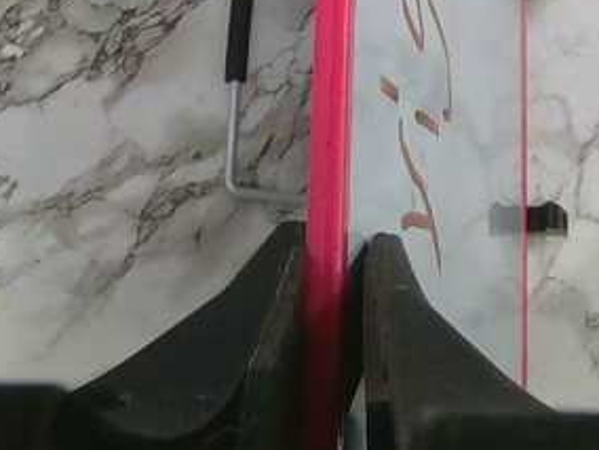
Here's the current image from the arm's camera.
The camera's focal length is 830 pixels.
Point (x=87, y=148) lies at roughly 36.4cm from the camera.
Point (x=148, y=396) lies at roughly 8.1cm from the camera.
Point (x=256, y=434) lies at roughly 8.5cm from the camera.
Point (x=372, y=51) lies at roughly 14.5cm from the camera.
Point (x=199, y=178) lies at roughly 37.8cm from the camera.
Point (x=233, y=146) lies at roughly 38.1cm from the camera.
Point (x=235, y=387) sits 8.4cm from the camera.
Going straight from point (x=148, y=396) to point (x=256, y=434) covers 1.2cm.
